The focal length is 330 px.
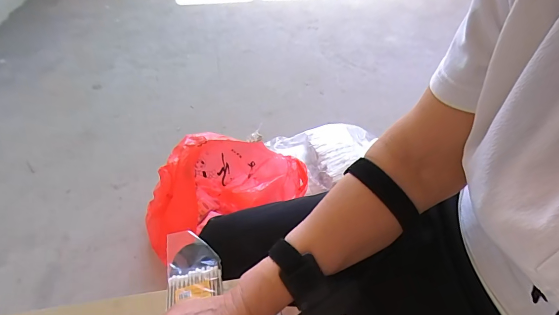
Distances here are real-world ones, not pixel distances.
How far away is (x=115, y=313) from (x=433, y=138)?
1.217 ft

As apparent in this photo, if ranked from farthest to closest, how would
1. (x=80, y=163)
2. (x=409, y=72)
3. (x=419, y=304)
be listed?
(x=409, y=72)
(x=80, y=163)
(x=419, y=304)

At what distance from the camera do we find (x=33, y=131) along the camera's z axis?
4.170ft

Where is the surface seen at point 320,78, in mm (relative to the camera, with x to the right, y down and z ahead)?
(184, -349, 1484)

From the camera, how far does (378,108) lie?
140.1 cm

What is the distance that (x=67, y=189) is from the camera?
1086mm

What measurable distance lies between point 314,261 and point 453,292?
182 millimetres

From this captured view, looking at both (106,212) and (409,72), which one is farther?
(409,72)

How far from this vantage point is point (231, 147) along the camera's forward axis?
35.44 inches

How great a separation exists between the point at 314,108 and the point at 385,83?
0.371m

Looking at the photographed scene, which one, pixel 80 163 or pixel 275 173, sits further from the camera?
pixel 80 163

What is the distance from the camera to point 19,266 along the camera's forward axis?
2.881 ft

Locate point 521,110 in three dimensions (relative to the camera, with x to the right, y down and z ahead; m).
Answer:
(0.138, -0.027, 0.190)

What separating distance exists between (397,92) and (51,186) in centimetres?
136.6

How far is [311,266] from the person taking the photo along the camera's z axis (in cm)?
30.7

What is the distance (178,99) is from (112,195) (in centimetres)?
53.8

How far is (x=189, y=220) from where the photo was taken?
0.931 metres

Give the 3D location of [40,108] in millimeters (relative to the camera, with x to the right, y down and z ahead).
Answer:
(-941, -194, 1310)

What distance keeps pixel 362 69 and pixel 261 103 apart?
51.5 centimetres

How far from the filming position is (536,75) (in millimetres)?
181

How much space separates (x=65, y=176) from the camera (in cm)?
111.1

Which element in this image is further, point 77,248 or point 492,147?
point 77,248

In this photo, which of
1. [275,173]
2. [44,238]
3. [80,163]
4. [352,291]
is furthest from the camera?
[80,163]
